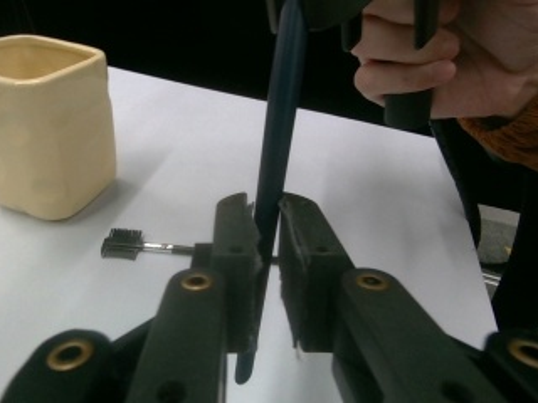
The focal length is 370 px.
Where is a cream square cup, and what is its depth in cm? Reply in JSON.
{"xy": [61, 165], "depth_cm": 24.5}
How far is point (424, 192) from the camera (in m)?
0.365
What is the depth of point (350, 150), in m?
0.418
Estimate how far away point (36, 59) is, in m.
0.278
